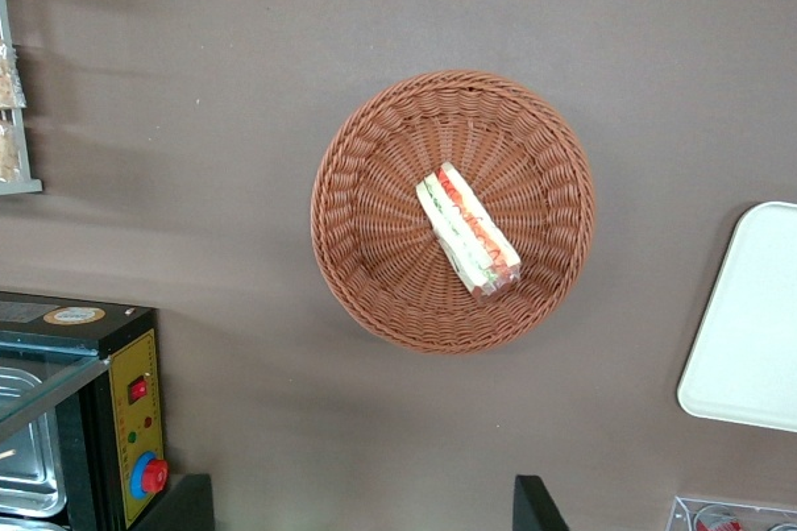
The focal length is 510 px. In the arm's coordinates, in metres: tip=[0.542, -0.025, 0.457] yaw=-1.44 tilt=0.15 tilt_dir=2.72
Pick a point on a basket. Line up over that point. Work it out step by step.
Basket: at (385, 266)
Going straight down, the gripper lands at: (421, 254)
Gap right in the image ≈ -0.042 m
Gap up in the image ≈ -0.015 m
Image right, in the arm's axes = (cos(yaw), sin(yaw)) = (cos(-1.44), sin(-1.44)) = (0.130, -0.991)
Image up, in the arm's axes = (-sin(yaw), cos(yaw)) = (0.991, 0.130)
Move = gap right × image right + gap up × image up = -0.042 × (0.130, -0.991) + (-0.015) × (0.991, 0.130) = (-0.020, 0.040) m
Goal = tip + move = (0.542, -0.025) + (-0.020, 0.040) = (0.522, 0.015) m
Length of the move = √((-0.020)² + 0.040²) = 0.045 m
Lined up before moving (within 0.02 m)? 0.045 ≥ 0.02, so no
